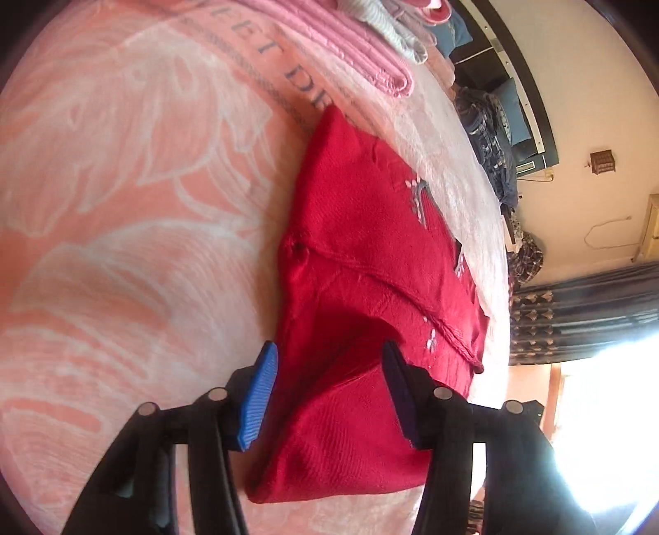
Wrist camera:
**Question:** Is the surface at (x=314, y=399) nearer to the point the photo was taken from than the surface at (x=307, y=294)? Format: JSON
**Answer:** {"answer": true}

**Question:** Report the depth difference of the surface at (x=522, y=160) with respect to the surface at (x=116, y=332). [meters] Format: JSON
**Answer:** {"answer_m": 1.179}

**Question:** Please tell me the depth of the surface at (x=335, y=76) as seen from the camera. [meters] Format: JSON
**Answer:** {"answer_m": 0.249}

